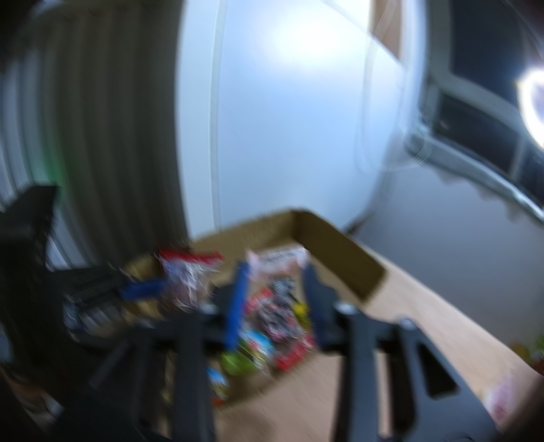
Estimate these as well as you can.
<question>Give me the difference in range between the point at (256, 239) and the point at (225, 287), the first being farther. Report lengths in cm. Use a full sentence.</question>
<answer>With the point at (225, 287) set to zero depth, the point at (256, 239) sits at 19.3 centimetres.</answer>
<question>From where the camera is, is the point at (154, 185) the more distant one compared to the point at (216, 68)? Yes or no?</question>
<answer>yes</answer>
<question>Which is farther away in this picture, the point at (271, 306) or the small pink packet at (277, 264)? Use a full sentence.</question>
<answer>Between the point at (271, 306) and the small pink packet at (277, 264), the more distant from the lens is the point at (271, 306).</answer>
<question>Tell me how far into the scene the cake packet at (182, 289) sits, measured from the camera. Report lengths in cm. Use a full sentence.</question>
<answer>The scene depth at the cake packet at (182, 289) is 14.1 centimetres.</answer>
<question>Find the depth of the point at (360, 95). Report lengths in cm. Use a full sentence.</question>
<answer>The point at (360, 95) sits 33.2 centimetres from the camera.</answer>
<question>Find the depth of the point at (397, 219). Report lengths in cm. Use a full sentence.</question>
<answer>Measured from the camera, the point at (397, 219) is 65.3 centimetres away.</answer>
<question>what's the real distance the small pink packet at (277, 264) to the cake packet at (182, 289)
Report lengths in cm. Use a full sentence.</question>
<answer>Going straight from the small pink packet at (277, 264) to the cake packet at (182, 289) covers 7.8 centimetres.</answer>
